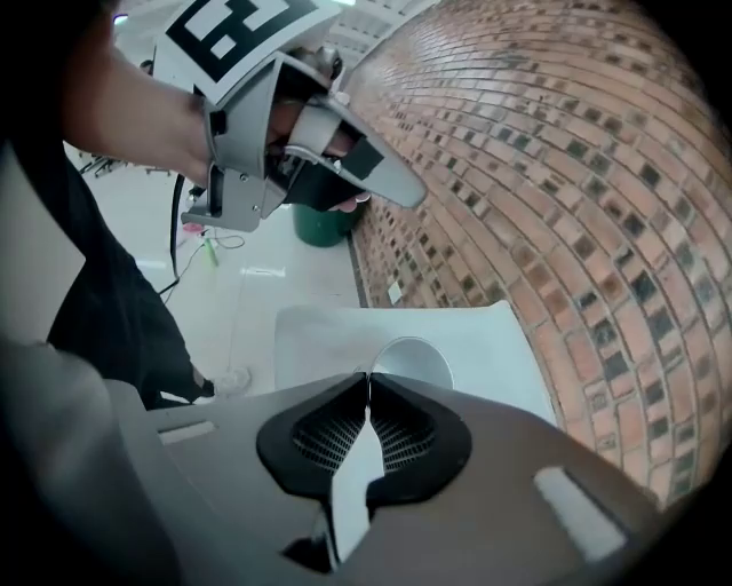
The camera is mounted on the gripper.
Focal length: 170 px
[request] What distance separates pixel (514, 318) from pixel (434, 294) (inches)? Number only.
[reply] 12.1
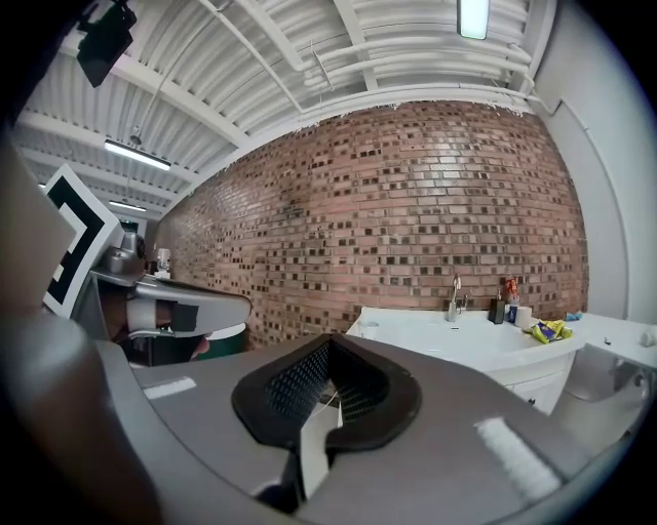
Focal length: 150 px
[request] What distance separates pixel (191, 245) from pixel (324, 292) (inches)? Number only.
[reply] 96.2
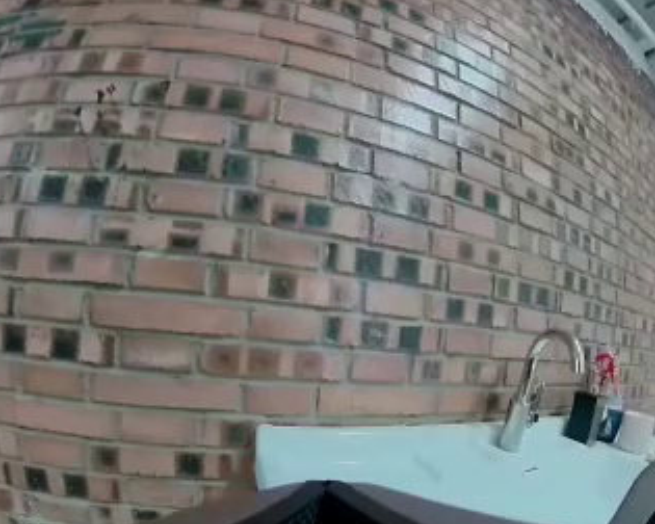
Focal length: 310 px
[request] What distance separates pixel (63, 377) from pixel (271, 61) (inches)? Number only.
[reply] 25.2
